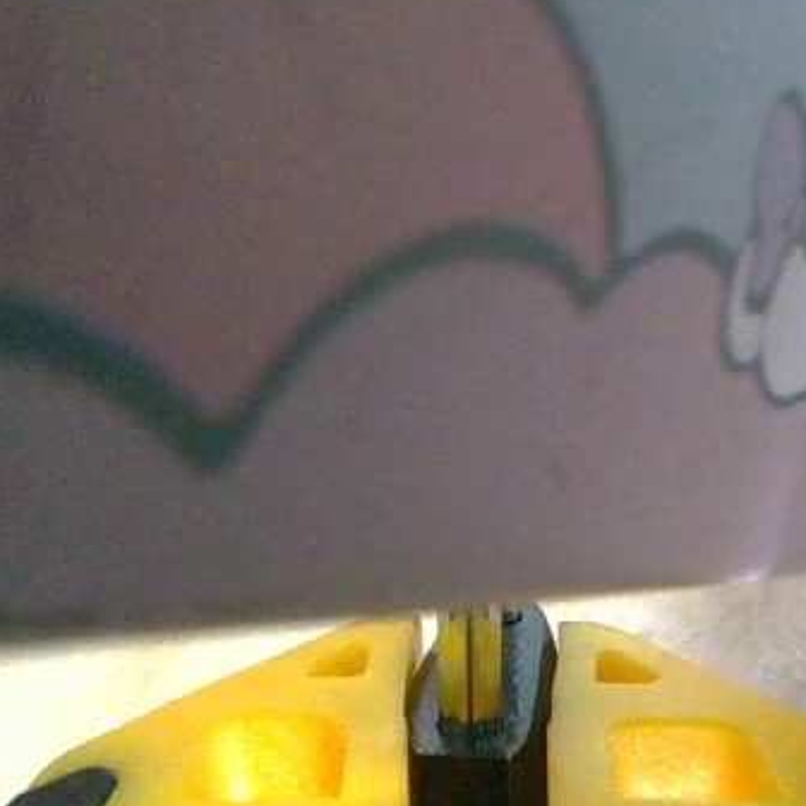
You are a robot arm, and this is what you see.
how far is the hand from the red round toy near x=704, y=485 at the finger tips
I can't find the red round toy in this picture.
What's the spacing between the jaw tips and the cartoon-printed tin near x=442, y=101?
65 millimeters from the fingertips.
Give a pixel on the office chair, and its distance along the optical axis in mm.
I don't see the office chair anywhere in the frame.
